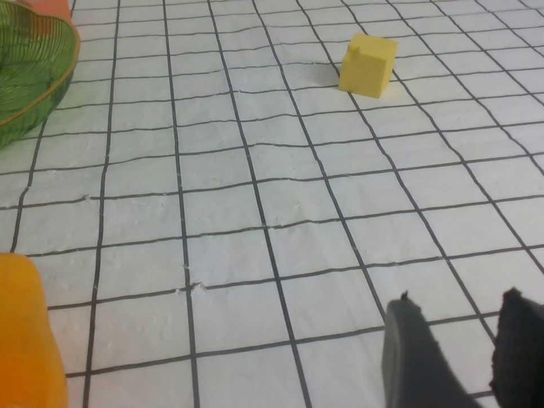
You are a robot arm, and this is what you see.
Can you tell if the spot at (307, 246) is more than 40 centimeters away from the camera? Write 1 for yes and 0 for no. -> 0
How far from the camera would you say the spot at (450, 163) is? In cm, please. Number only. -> 38.1
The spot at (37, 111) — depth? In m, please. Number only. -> 0.361
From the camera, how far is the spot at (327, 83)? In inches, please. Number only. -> 17.9
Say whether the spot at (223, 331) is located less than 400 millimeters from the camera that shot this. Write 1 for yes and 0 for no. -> 1
